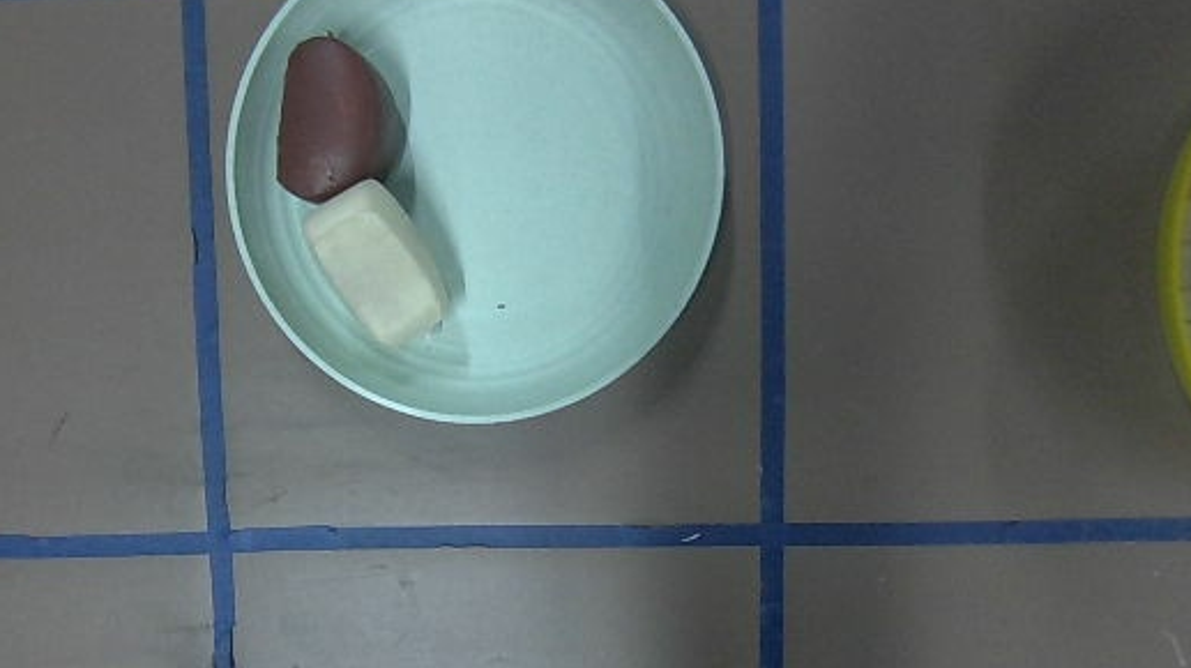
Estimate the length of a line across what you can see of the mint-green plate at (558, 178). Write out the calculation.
Physical size ≈ 19.9 cm
Edges: (226, 169), (722, 169)
Size in the image = 722 - 226 = 496 px
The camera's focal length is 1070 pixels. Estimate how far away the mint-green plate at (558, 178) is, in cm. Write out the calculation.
Depth = focal length × physical size / size in the image = 1070 × 19.9 / 496 = 42.9 cm
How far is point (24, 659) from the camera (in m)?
0.482
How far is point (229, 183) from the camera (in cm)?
42.9
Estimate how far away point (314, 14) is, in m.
0.430
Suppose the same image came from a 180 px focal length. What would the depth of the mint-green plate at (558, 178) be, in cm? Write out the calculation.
Depth = focal length × physical size / size in the image = 180 × 19.9 / 496 = 7.2 cm
